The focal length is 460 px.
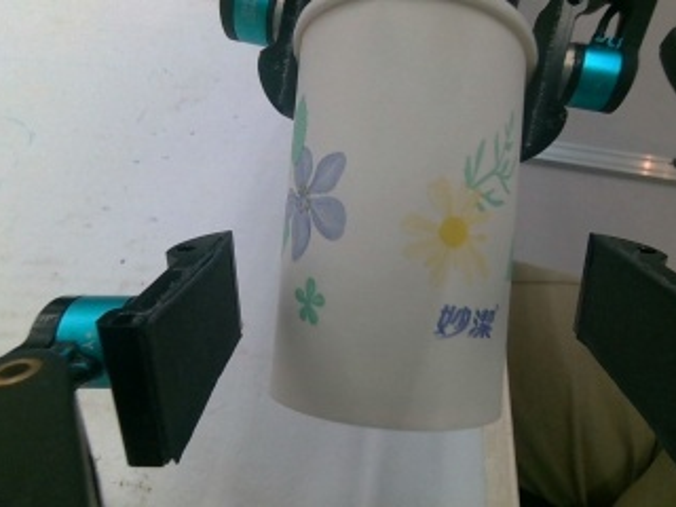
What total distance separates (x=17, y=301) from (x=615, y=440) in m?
0.376

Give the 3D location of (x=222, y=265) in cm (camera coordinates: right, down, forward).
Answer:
(-2.8, 0.3, 11.5)

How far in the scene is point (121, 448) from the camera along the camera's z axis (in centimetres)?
20.7

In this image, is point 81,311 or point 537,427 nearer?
point 81,311

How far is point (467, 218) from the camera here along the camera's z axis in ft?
0.235

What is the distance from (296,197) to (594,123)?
146.5 centimetres

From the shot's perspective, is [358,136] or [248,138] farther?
[248,138]

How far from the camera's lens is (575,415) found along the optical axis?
1.011 ft

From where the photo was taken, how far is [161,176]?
30.6cm

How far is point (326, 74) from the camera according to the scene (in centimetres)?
7.5

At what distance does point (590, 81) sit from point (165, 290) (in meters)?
0.096

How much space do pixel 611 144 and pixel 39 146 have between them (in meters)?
1.345

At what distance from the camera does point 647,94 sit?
1.353 m

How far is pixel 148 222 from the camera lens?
28.3cm

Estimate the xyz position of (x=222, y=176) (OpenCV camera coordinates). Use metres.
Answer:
(-0.074, -0.050, 0.304)

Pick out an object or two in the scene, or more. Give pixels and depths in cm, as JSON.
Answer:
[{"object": "yellow daisy motif", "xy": [448, 235], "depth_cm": 7.1}, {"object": "paper cup", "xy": [400, 212], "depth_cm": 7.0}, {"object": "small green flower", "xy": [309, 303], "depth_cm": 7.6}]

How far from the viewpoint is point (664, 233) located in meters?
1.042

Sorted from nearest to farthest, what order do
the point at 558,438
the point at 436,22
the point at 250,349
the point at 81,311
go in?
the point at 436,22, the point at 81,311, the point at 250,349, the point at 558,438
